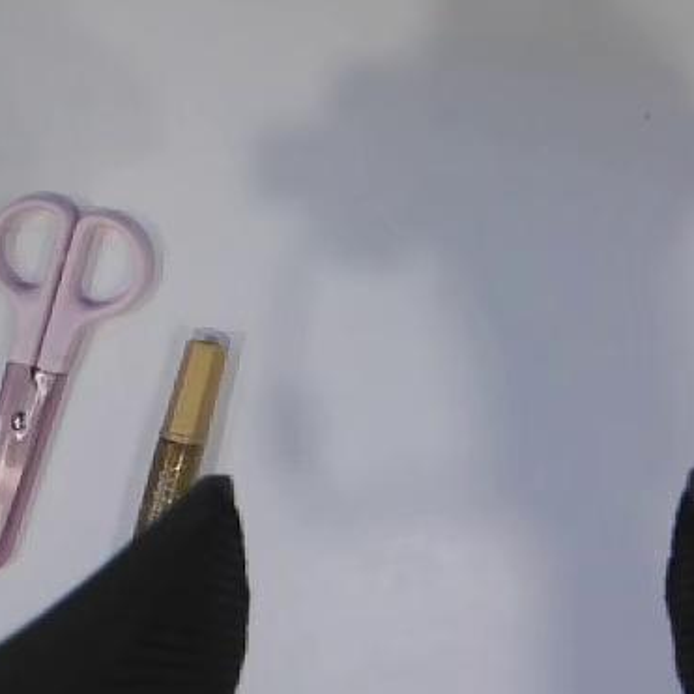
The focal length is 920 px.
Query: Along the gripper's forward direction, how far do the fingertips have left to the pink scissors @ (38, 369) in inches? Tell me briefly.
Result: About 6.6 in, forward only.
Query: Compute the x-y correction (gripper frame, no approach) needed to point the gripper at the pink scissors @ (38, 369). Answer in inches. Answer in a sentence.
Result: Shift 5.2 in left and 2.7 in down.
